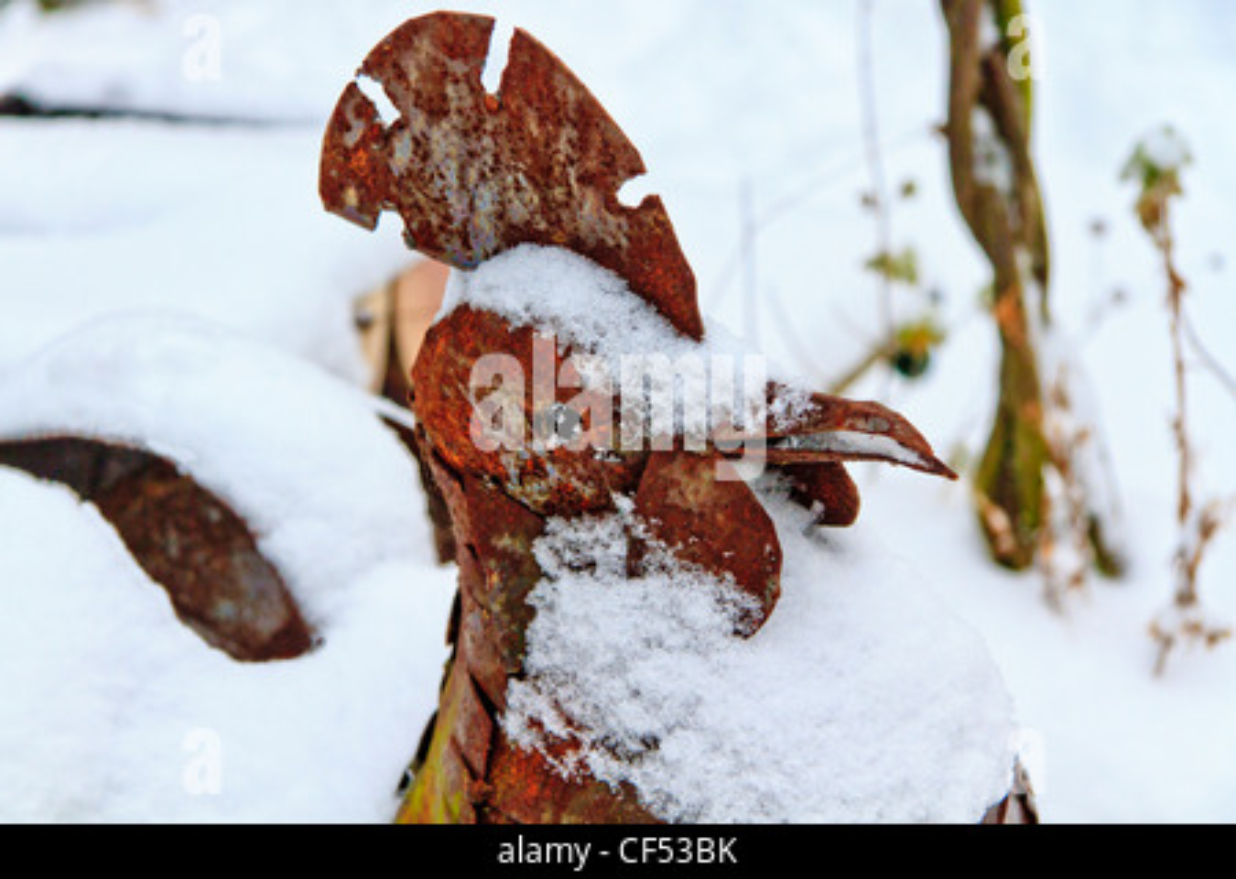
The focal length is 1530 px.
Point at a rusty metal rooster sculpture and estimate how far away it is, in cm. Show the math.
Position in the image: (504, 493)
Endpoints: (476, 20), (635, 817)
Size in pixels = √((635 - 476)² + (817 - 20)²) = 813 px
Real size ≈ 25.2 cm
Depth = focal length · real size / size in pixels = 1530 · 25.2 / 813 = 47.4 cm
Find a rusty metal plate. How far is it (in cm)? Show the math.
Position in the image: (498, 160)
Endpoints: (347, 86), (693, 276)
Size in pixels = √((693 - 347)² + (276 - 86)²) = 395 px
Real size ≈ 12.1 cm
Depth = focal length · real size / size in pixels = 1530 · 12.1 / 395 = 46.9 cm
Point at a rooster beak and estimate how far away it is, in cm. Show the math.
Position in the image: (833, 435)
Endpoints: (718, 435), (954, 473)
Size in pixels = √((954 - 718)² + (473 - 435)²) = 239 px
Real size ≈ 7.2 cm
Depth = focal length · real size / size in pixels = 1530 · 7.2 / 239 = 46.1 cm
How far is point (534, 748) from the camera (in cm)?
48.7
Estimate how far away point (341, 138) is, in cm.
46.8
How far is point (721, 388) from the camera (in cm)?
46.6
